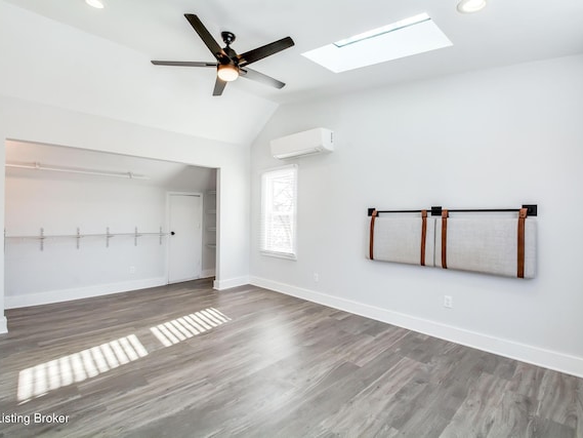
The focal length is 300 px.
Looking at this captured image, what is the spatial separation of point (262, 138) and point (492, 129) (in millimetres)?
3450

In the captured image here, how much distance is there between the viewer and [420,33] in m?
2.94

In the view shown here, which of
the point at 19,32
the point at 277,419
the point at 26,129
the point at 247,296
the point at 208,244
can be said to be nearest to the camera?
the point at 277,419

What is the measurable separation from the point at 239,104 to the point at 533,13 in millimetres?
3455

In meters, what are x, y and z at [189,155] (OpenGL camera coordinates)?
(-1.63, 1.01, -4.72)

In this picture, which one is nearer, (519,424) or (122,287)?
(519,424)

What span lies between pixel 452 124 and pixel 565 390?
255cm

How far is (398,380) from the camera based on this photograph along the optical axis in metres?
2.49

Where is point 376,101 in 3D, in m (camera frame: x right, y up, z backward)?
(1.09, 1.51, -3.91)

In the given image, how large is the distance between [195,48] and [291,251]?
10.2 ft

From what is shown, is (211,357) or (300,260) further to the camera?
(300,260)

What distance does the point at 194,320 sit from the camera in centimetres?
372

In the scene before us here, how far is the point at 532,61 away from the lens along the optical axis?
2.91 meters

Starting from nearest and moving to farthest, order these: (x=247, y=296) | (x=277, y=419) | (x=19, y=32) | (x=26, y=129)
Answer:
(x=277, y=419)
(x=19, y=32)
(x=26, y=129)
(x=247, y=296)

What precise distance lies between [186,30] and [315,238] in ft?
9.95

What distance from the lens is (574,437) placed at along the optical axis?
6.33ft

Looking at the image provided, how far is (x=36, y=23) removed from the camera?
269cm

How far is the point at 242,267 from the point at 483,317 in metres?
3.76

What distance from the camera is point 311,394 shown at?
2257mm

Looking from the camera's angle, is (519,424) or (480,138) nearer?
(519,424)

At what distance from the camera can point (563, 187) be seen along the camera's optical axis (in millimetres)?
2760

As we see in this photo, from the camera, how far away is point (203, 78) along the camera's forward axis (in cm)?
385

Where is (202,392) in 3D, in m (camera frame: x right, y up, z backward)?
(-0.67, -1.30, -2.24)
